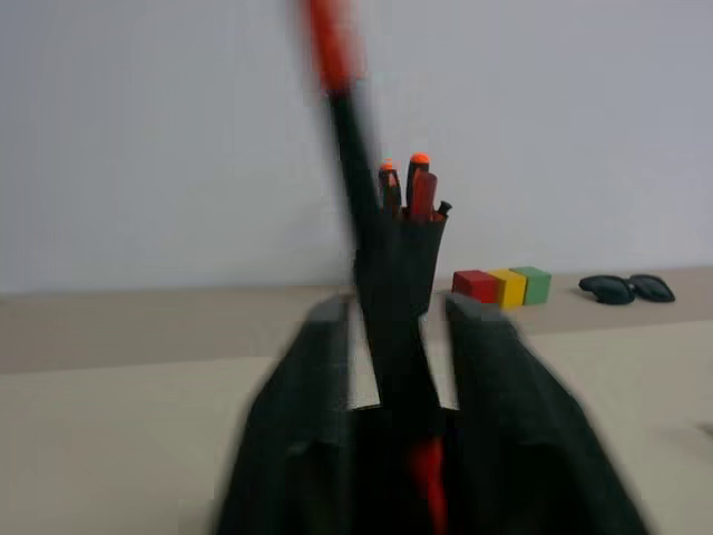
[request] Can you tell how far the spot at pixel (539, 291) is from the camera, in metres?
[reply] 0.581 metres.
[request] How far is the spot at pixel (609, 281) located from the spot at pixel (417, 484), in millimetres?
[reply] The distance is about 612 millimetres.
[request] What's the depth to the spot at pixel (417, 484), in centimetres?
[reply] 10.4 centimetres.
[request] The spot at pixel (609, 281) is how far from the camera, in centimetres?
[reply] The depth is 61.2 centimetres.
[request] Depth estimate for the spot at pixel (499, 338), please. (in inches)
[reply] That's 3.1 inches.
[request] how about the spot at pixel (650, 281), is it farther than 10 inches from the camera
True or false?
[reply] True
